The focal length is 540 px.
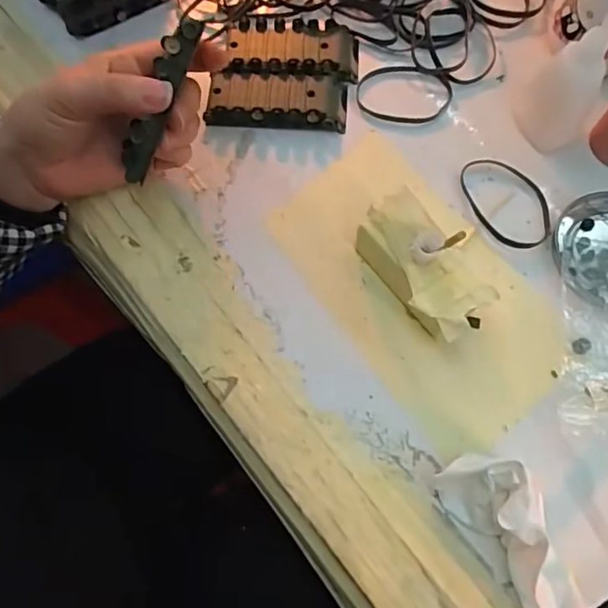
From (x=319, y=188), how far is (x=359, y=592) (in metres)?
0.24

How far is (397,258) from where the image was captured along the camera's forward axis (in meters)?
0.31

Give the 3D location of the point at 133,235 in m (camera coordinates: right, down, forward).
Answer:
(-0.109, -0.044, 0.341)

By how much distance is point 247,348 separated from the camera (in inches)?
12.57

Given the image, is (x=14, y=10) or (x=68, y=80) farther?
(x=14, y=10)

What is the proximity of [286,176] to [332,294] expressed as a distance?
0.299 feet

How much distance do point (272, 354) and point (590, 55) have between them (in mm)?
253

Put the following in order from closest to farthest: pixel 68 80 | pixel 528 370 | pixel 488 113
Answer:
1. pixel 68 80
2. pixel 528 370
3. pixel 488 113

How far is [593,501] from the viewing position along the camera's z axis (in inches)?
11.59

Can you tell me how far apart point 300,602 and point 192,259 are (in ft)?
0.95

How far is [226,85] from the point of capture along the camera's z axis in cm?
37.4

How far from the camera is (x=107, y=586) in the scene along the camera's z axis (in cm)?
42.2

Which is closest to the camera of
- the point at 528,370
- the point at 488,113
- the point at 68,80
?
the point at 68,80

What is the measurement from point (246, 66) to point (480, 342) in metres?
0.25

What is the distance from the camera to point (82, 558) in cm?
42.8

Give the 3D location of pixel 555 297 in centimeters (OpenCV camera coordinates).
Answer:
(15.2, -0.4, 32.9)

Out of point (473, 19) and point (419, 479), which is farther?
point (473, 19)

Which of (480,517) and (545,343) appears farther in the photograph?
(545,343)

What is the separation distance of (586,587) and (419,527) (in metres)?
0.09

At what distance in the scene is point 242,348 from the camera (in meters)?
0.32

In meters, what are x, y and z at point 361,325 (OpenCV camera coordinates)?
(0.034, 0.013, 0.325)

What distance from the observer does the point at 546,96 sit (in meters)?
0.35

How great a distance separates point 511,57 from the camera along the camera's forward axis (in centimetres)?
40.6
